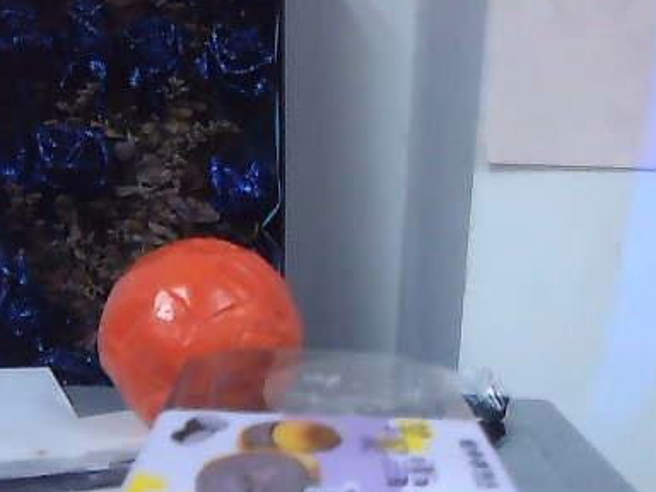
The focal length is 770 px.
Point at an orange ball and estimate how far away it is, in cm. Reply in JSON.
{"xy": [199, 296], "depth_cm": 27.8}
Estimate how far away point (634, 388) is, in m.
0.552
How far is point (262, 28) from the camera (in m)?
0.541
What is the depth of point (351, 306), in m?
0.697
